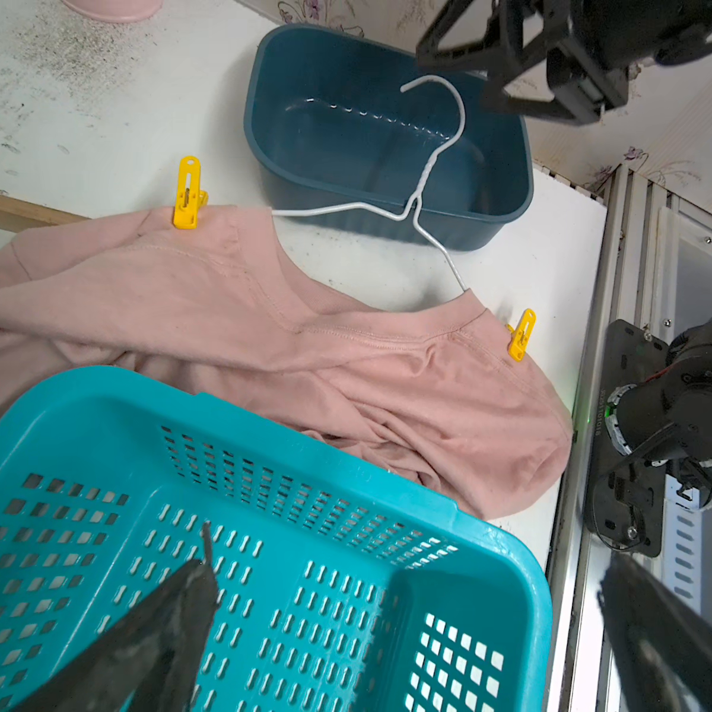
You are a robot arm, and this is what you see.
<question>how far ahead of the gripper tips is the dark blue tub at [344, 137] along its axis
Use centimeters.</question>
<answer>About 38.2 centimeters.</answer>
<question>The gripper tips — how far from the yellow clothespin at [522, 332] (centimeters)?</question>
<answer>About 27.3 centimeters.</answer>
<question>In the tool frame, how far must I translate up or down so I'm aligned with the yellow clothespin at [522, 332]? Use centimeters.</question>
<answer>Down 5.3 centimeters.</answer>
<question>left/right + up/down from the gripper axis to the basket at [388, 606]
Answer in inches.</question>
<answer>Left 0.6 inches, then down 7.1 inches.</answer>
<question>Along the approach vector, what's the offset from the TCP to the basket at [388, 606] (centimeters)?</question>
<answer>About 10.8 centimeters.</answer>
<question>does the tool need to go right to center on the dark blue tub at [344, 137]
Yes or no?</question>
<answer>No.</answer>
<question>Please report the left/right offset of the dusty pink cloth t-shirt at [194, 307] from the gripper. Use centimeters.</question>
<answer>Left 12.0 centimeters.</answer>
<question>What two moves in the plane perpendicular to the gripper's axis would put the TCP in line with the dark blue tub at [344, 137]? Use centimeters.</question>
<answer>Left 6.6 centimeters, then up 8.6 centimeters.</answer>
